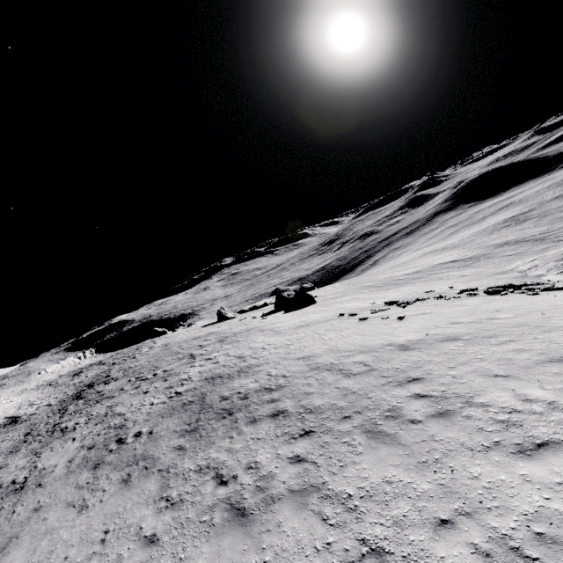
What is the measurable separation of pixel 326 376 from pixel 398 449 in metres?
5.50

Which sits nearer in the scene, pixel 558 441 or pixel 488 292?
pixel 558 441

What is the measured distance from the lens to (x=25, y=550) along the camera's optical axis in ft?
29.1

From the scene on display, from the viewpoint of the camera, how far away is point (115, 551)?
726cm

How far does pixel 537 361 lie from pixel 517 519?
5.83 metres

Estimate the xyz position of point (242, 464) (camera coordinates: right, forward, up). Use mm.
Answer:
(-1199, 8625, -5620)

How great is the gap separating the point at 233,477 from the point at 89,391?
29628 mm

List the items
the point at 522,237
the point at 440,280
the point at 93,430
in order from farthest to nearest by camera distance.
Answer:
1. the point at 522,237
2. the point at 440,280
3. the point at 93,430

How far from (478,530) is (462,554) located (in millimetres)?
503

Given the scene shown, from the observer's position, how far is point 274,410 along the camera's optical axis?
11125 millimetres

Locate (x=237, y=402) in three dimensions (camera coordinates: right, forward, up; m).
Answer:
(-2.03, 13.12, -5.64)

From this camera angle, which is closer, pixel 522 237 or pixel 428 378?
pixel 428 378

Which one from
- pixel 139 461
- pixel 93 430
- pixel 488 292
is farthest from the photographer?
pixel 488 292

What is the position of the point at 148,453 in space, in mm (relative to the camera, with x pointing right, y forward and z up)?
(-5559, 11742, -7174)

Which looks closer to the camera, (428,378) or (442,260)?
(428,378)

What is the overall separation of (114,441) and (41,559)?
21.4ft

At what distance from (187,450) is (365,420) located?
6885mm

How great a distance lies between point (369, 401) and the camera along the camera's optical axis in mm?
9320

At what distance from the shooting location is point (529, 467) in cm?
530

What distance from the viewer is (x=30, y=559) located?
8.37 meters

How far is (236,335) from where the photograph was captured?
28.0m

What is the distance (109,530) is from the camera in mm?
8148

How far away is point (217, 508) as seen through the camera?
24.0ft
